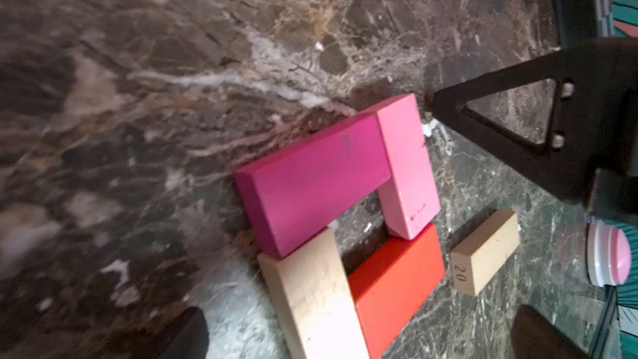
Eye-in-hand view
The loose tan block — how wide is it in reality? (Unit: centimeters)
3
